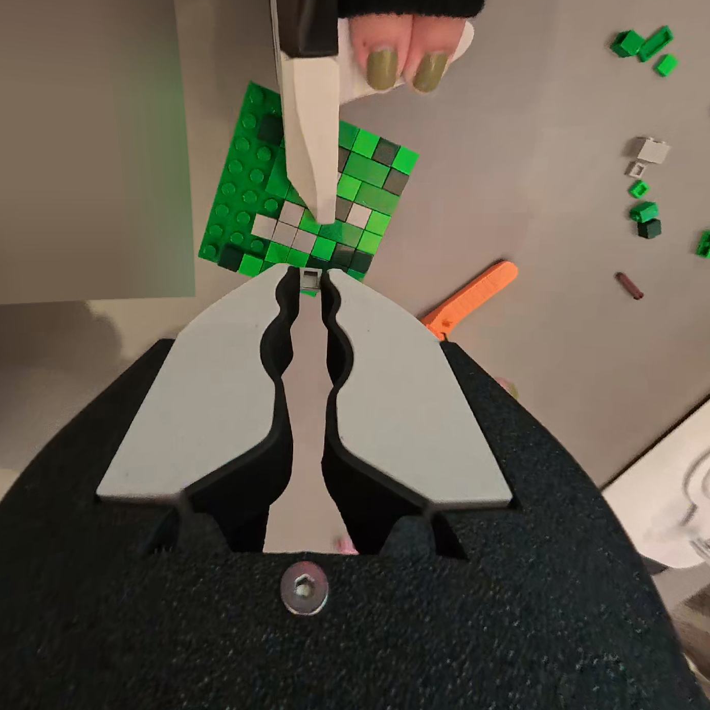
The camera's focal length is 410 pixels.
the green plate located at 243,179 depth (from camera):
5.4 inches
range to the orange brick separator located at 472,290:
10.6 inches
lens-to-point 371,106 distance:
8.1 inches
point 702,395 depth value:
14.1 inches
